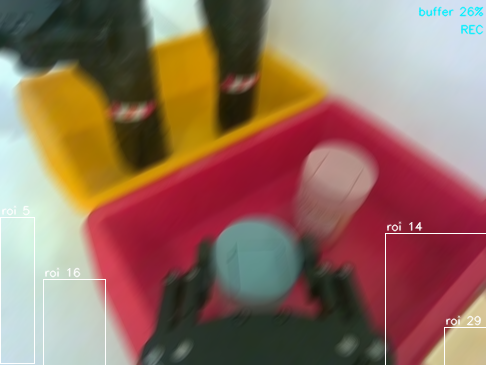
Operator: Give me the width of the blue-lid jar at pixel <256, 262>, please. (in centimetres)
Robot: 4.6 cm
